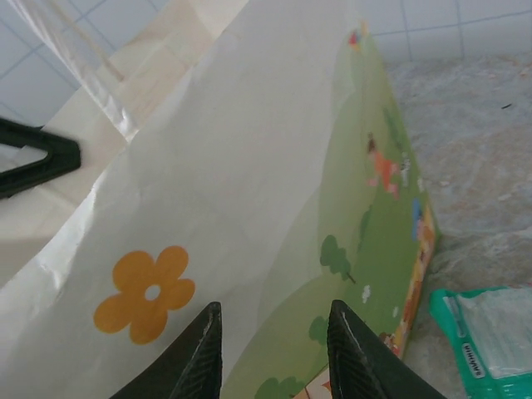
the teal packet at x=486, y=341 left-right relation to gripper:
Right
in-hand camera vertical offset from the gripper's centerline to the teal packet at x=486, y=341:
Down by 4 inches
